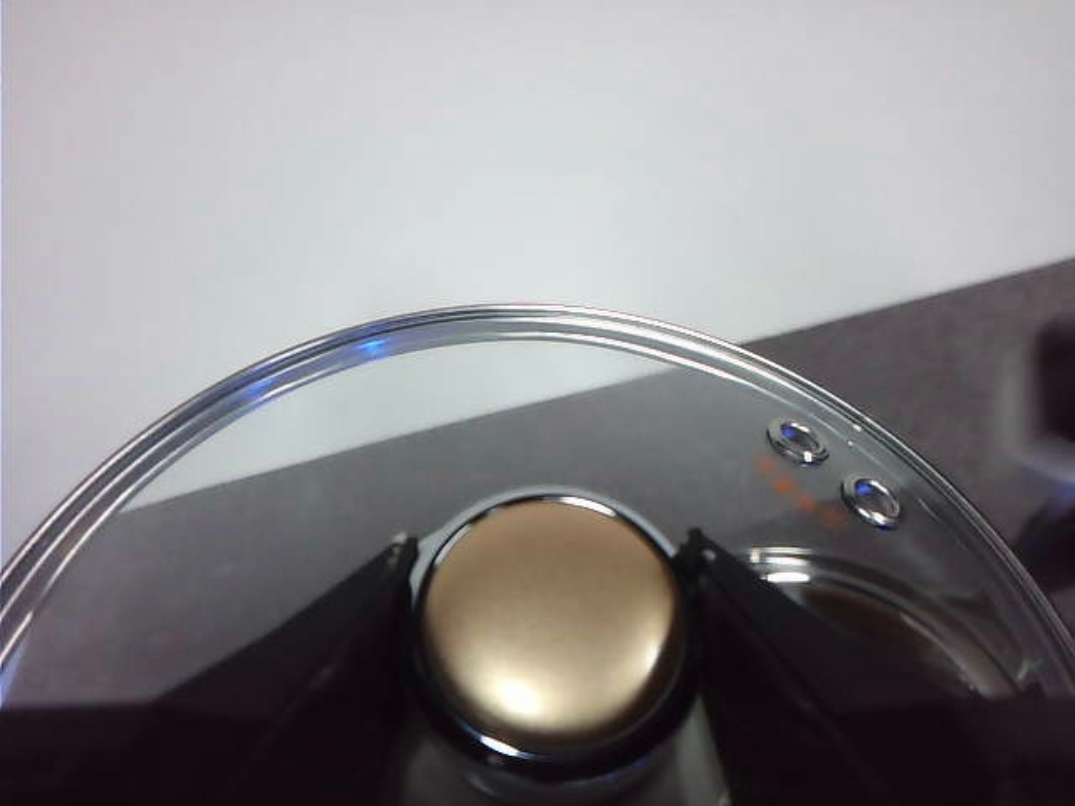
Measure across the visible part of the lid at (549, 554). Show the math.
Actual size ≈ 22.0 cm
Edges: (19, 554), (1010, 554)
Apparent size = 1010 - 19 = 991 px
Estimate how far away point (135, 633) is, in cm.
63.7
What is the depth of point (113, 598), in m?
0.68
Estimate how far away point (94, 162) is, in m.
0.66
